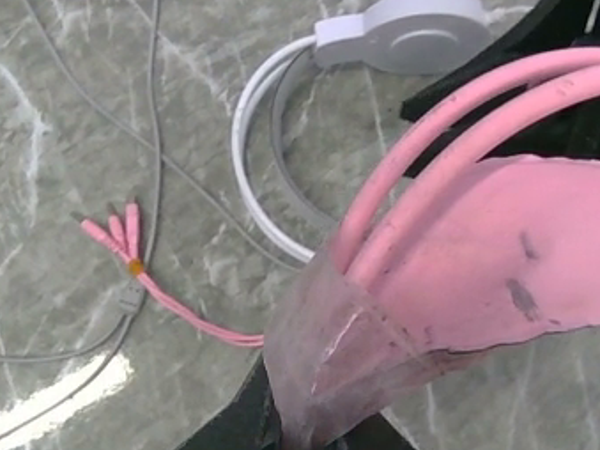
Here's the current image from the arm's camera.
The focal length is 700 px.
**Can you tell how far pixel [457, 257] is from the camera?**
11 cm

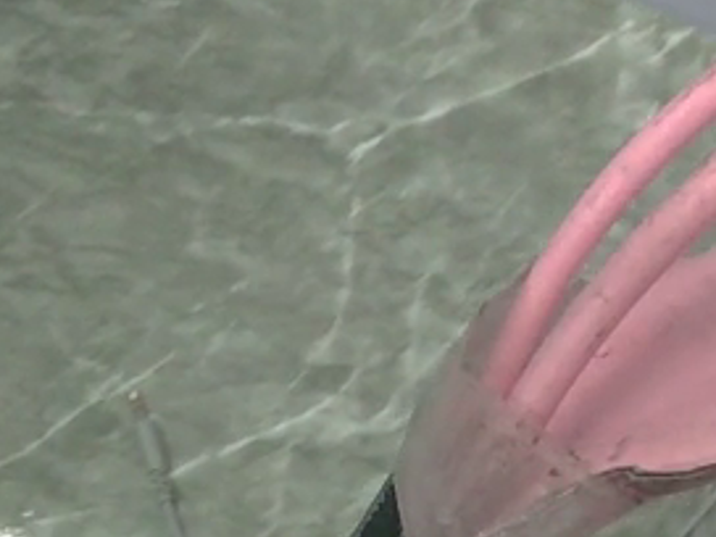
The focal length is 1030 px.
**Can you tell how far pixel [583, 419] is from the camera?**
10 cm

